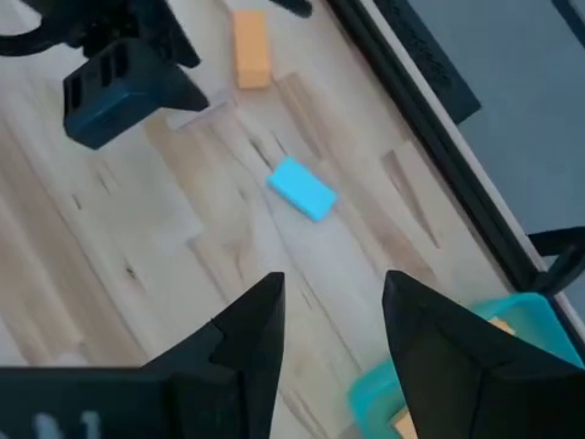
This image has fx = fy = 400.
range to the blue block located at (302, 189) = 0.362 metres.
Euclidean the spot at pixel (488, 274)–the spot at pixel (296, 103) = 0.256 metres.
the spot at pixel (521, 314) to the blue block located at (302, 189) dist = 0.225 metres.
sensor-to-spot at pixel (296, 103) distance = 0.392 metres.
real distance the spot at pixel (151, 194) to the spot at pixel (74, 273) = 0.092 metres.
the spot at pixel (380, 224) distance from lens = 0.383 metres.
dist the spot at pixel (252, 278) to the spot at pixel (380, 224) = 0.133 metres.
